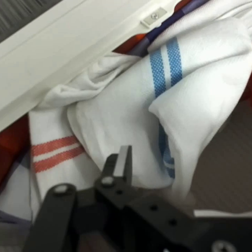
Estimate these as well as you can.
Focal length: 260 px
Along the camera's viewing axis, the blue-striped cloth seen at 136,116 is 8.6 in out.
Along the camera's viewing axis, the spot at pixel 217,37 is 7.8 in out.
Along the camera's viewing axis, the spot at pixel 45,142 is 9.0 in out.
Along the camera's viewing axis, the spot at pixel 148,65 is 8.2 in out.
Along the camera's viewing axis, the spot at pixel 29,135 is 9.6 in out.
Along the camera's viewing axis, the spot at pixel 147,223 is 3.4 in out.
